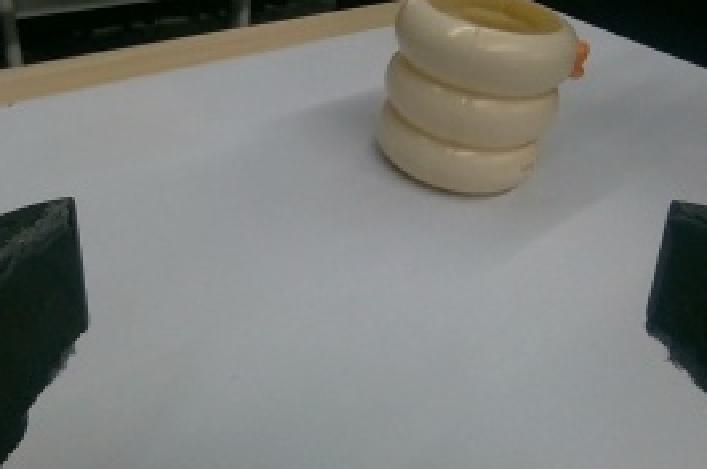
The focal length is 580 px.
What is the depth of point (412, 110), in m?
0.33
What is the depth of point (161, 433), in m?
0.20
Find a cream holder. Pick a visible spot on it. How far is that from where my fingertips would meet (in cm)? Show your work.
Where the fingertips would meet: pixel (364, 219), depth ≈ 11.4 cm
Cream holder: pixel (481, 65), depth ≈ 29.6 cm
Ahead = object depth - fingertip depth = 29.6 - 11.4 = 18.2 cm
Right of the fingertips ≈ 7.5 cm
Down from the fingertips ≈ -6.7 cm
Total distance = √(ahead² + right² + down²) = √(18.2² + 7.5² + (-6.7)²) = 20.8 cm
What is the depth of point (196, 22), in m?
2.18
